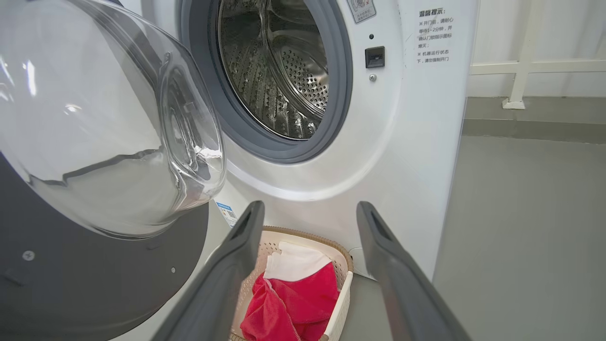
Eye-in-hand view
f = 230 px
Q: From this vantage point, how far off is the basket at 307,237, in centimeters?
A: 53.9 centimeters
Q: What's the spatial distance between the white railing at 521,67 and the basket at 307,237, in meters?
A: 1.101 meters
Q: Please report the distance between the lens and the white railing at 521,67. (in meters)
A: 0.874 meters
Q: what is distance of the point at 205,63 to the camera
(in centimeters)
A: 46.9 centimeters
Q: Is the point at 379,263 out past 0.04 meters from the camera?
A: Yes
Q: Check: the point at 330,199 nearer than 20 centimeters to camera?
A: No
